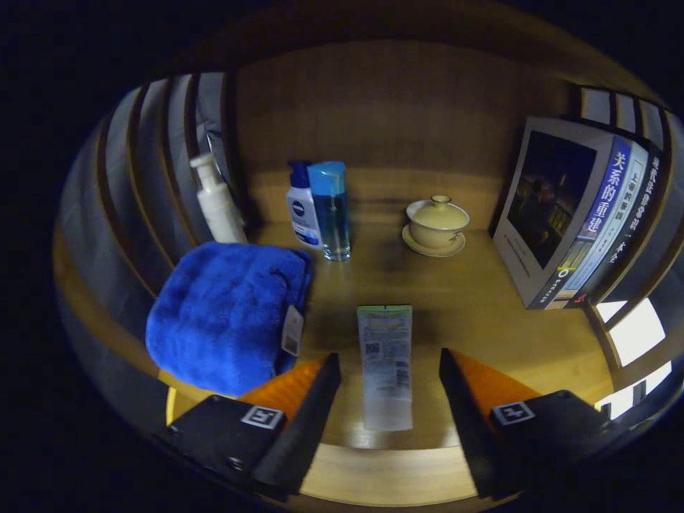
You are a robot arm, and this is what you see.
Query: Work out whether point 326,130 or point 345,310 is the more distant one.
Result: point 326,130
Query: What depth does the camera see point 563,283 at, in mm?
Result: 166 millimeters
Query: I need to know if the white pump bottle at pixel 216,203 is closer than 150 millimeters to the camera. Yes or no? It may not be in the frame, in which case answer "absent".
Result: no
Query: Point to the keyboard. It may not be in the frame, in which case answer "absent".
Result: absent
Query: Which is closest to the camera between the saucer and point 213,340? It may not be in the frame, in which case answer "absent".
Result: point 213,340
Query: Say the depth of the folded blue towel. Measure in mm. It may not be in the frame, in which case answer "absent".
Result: 198 millimeters
